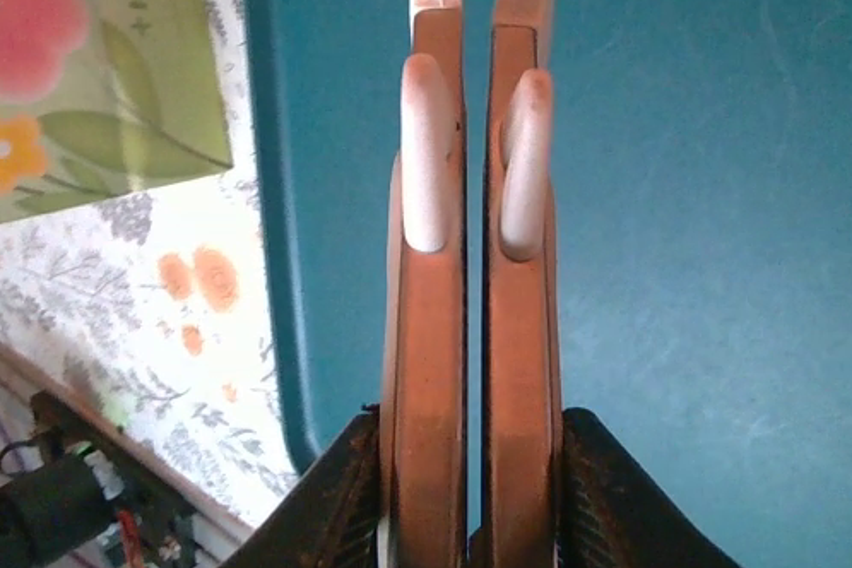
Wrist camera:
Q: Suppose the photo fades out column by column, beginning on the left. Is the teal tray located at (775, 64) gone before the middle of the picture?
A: No.
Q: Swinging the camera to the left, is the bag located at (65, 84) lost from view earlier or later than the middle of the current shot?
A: Later.
